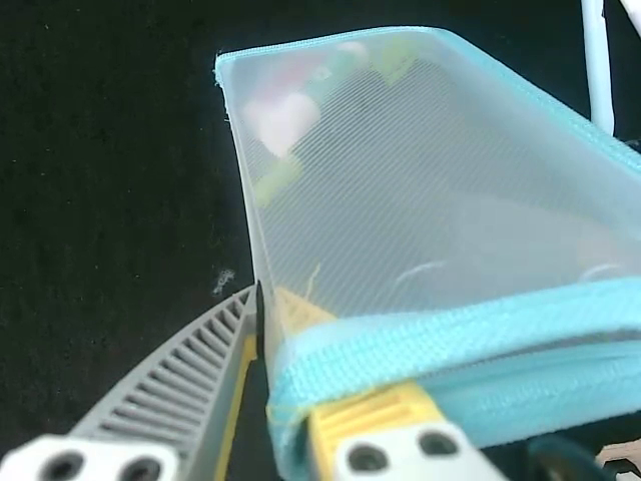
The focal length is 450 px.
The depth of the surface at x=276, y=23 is 261 millimeters.
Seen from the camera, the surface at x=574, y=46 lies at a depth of 267 millimeters.
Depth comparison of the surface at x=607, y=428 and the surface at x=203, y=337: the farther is the surface at x=607, y=428.
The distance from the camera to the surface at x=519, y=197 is 179 millimeters.
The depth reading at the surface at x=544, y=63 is 266 millimeters.
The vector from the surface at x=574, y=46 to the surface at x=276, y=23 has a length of 174 millimeters.
